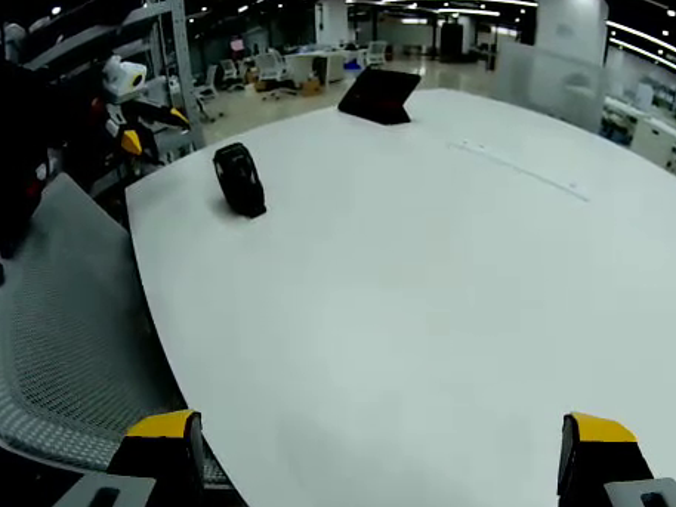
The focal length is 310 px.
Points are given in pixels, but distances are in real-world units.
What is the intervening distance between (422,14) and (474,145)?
6293 mm

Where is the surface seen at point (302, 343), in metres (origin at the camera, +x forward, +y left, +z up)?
(0.241, 0.029, -0.071)

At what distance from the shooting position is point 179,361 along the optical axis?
236 mm

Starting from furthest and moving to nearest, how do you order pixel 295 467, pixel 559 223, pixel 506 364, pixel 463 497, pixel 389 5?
pixel 389 5
pixel 559 223
pixel 506 364
pixel 295 467
pixel 463 497

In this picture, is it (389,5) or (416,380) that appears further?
(389,5)

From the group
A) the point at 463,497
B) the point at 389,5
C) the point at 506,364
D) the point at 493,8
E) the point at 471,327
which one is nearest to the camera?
the point at 463,497

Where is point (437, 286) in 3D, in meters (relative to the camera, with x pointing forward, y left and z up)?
(0.270, -0.088, -0.029)

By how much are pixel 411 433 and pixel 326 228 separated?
235mm

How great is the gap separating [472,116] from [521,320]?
57.9 centimetres

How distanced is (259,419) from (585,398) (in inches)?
9.54

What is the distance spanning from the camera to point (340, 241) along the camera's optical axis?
1.082ft

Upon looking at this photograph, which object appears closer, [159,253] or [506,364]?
[506,364]

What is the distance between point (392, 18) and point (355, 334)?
21.720 feet

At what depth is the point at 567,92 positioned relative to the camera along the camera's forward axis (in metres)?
0.806

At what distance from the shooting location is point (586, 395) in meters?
0.163

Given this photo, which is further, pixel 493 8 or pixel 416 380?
pixel 493 8

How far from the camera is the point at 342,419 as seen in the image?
0.191 metres

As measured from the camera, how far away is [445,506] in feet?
0.440

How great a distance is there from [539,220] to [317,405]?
0.324 meters

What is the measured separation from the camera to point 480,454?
0.510ft

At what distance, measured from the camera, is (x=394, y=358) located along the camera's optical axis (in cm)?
22.1

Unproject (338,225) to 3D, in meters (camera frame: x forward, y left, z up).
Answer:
(0.352, 0.000, 0.031)

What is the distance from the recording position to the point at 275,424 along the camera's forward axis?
0.191 metres
